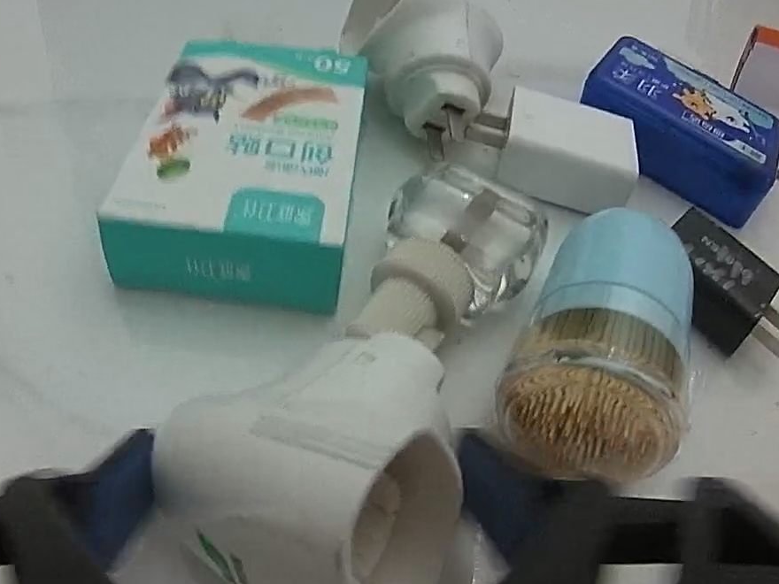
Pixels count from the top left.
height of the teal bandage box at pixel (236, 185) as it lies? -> 3.2 centimetres
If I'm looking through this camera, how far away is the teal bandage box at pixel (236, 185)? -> 18.4 centimetres
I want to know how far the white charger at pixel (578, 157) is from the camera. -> 21.4 centimetres
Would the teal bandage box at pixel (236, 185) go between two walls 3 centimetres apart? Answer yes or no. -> No
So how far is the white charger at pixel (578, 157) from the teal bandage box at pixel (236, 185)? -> 11.9 centimetres
